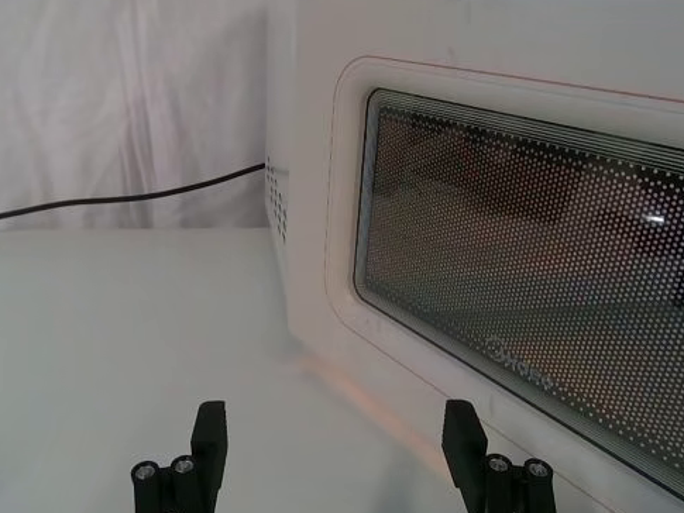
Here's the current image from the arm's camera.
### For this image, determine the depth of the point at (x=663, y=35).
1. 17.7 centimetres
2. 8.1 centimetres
1

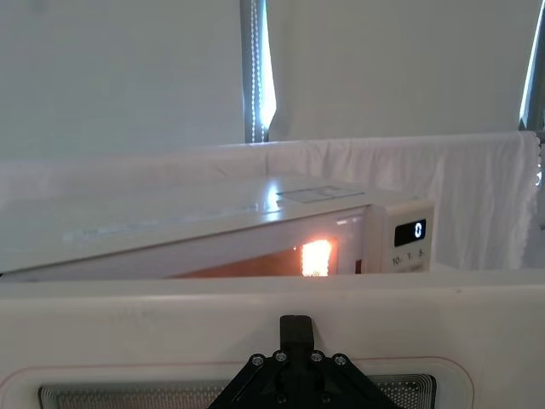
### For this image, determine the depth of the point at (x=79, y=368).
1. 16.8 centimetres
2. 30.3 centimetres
1

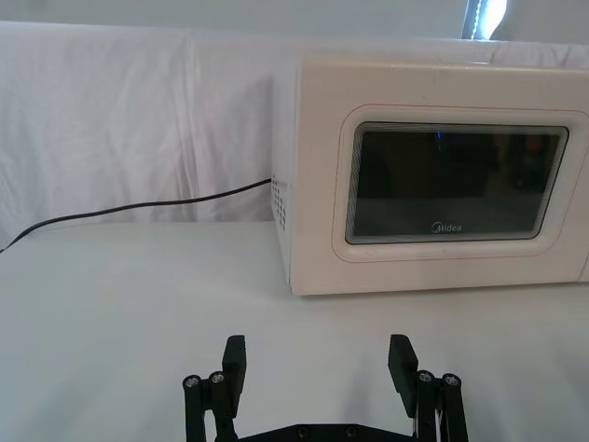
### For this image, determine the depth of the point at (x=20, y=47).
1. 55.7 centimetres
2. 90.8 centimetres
1

